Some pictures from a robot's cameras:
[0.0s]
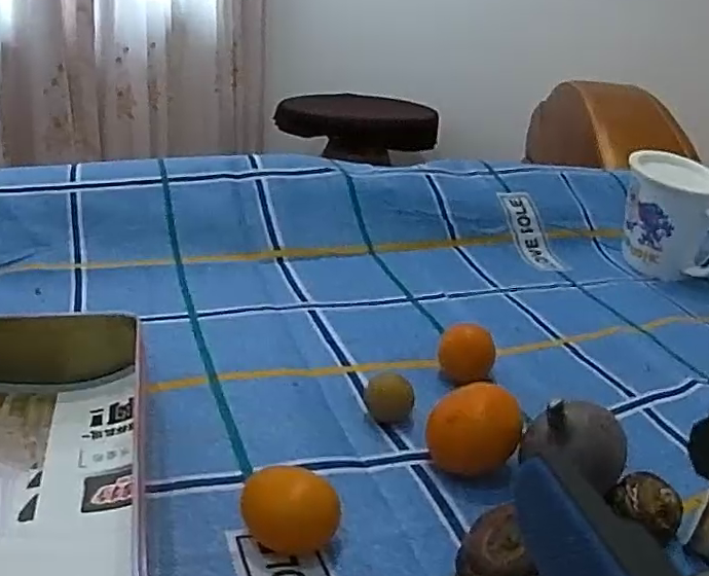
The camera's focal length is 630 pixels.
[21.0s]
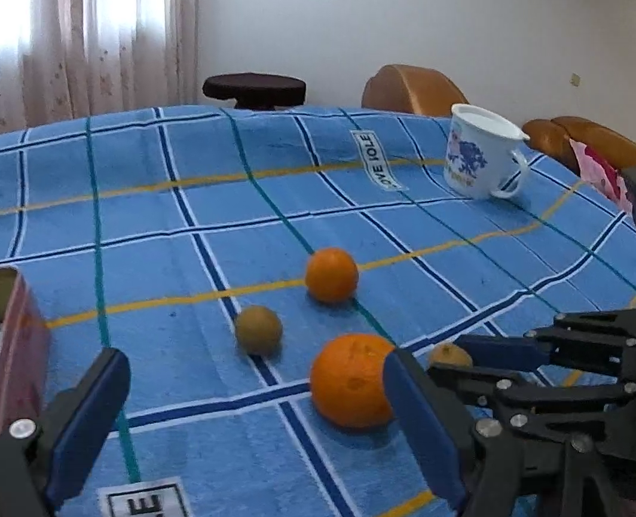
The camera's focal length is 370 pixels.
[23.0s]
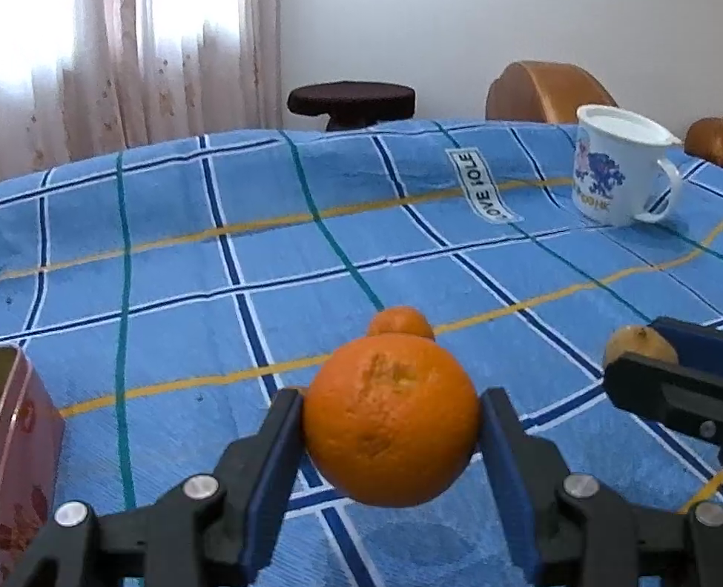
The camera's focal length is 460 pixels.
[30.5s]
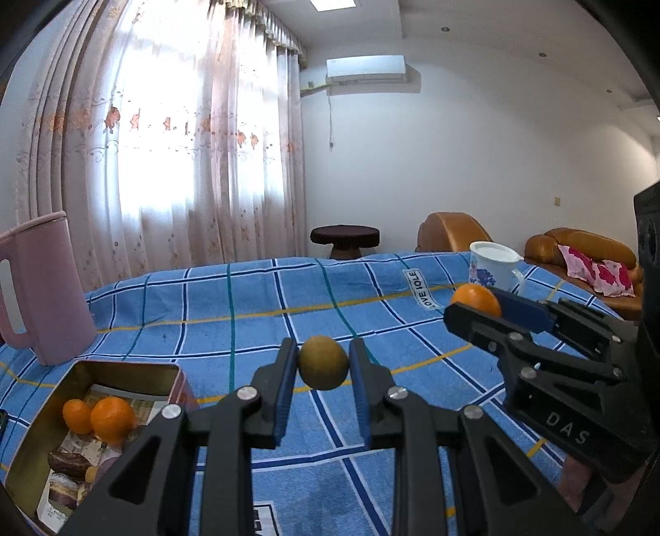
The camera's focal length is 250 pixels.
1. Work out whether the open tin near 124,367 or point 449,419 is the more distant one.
the open tin near 124,367
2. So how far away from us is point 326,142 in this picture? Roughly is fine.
91 in
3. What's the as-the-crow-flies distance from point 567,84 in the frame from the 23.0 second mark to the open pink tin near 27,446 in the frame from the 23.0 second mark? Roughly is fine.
61 in
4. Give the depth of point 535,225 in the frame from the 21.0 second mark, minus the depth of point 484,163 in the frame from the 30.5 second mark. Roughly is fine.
-61 in
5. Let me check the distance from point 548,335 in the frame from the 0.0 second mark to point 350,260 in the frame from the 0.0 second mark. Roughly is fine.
7 in
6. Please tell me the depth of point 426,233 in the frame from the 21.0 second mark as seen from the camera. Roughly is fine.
13 in
